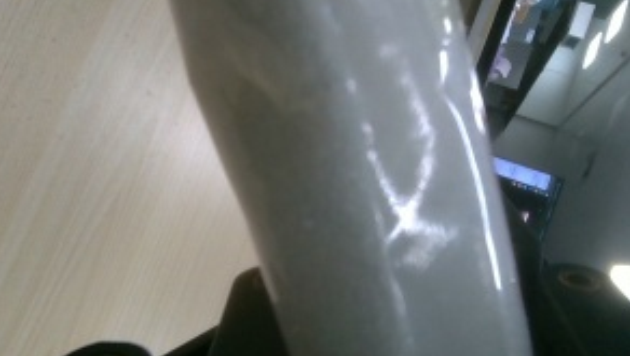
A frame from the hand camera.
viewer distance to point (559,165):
2.951 m
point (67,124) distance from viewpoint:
0.231 m
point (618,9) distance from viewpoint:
2.808 m
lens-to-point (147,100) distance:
0.277 m
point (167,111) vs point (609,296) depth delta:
0.230 m
